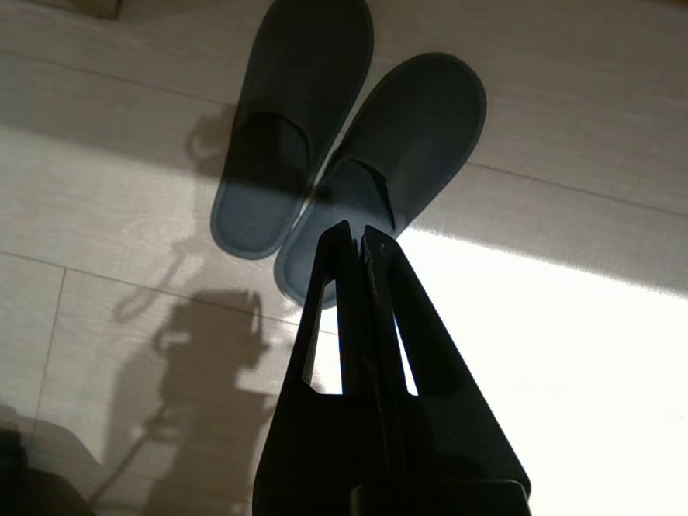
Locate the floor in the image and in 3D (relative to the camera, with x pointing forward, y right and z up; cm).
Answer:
[596, 351], at (50.9, 25.1, -9.3)

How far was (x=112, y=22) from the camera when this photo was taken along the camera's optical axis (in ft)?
1.545

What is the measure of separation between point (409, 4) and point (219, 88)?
0.652 ft

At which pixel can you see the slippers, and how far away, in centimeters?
[347,140], 46.5 centimeters

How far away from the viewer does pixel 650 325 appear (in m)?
0.508

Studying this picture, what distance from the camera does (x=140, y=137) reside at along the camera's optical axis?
1.579 feet

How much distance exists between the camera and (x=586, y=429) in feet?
1.690

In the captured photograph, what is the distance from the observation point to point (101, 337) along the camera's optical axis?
1.626 feet

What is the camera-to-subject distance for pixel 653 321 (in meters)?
0.508

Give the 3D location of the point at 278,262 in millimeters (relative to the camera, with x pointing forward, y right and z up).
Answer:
(489, -65, -4)

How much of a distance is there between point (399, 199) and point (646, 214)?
25.0 centimetres

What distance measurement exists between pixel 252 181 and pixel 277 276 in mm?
96

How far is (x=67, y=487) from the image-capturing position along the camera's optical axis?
50.6cm

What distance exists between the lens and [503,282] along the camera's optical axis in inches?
19.73

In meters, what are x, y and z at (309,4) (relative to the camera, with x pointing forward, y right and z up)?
(0.448, -0.031, 0.229)

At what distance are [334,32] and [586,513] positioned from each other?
0.533 m
